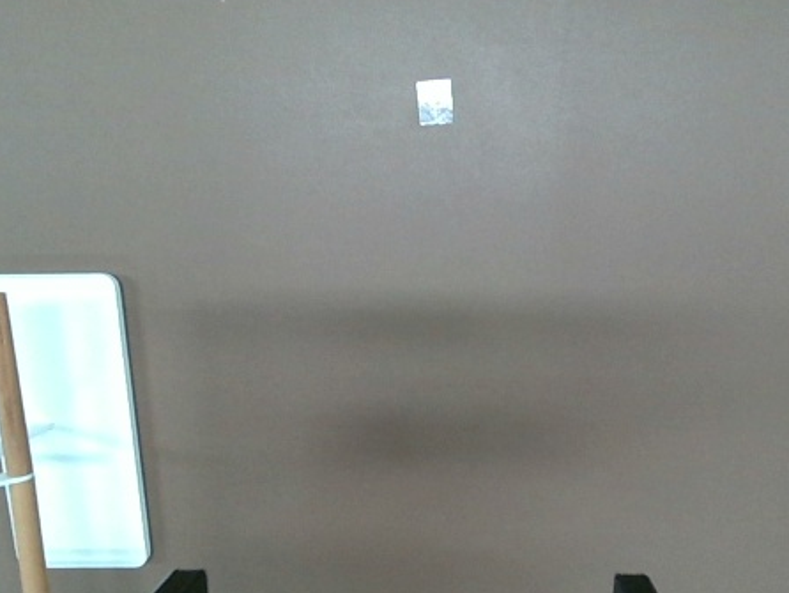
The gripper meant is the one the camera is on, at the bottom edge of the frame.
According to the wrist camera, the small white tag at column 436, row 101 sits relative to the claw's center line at 194 mm up.
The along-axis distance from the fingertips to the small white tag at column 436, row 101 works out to 339 mm.
